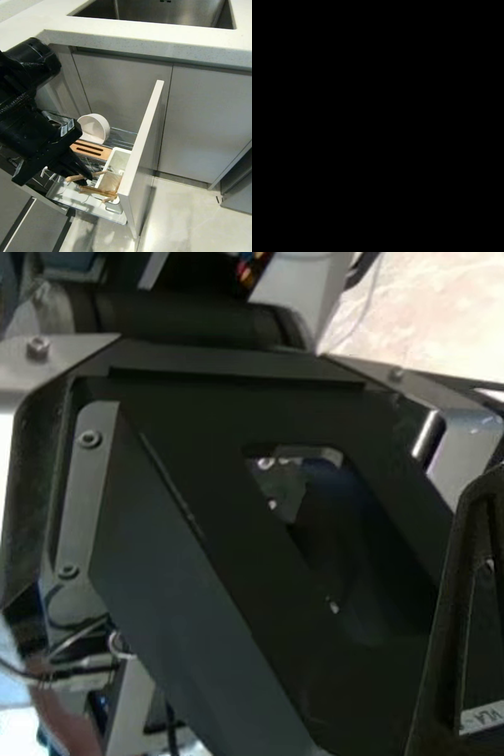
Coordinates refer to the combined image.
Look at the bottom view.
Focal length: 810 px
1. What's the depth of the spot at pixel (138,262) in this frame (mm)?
About 745 mm
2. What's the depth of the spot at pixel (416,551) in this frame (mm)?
About 392 mm
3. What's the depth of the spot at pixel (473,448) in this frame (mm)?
About 521 mm
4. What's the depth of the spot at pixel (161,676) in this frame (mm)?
About 416 mm
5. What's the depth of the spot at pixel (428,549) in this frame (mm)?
About 394 mm
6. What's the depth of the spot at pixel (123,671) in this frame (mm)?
About 519 mm
